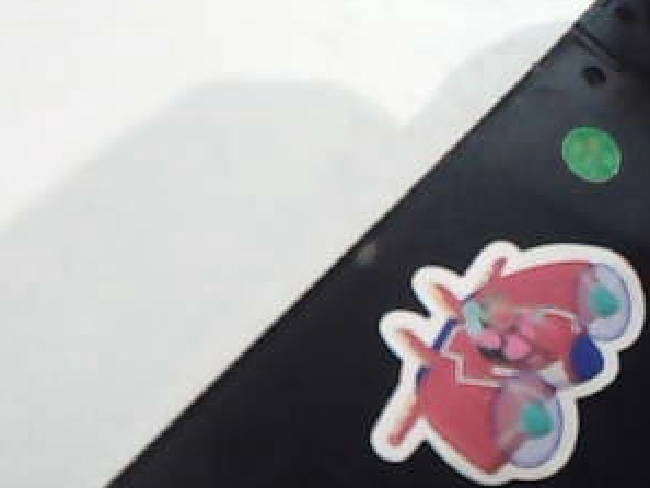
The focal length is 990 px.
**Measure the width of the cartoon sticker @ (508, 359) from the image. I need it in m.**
Approx. 0.03 metres

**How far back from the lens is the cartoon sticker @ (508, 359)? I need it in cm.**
Approx. 15 centimetres

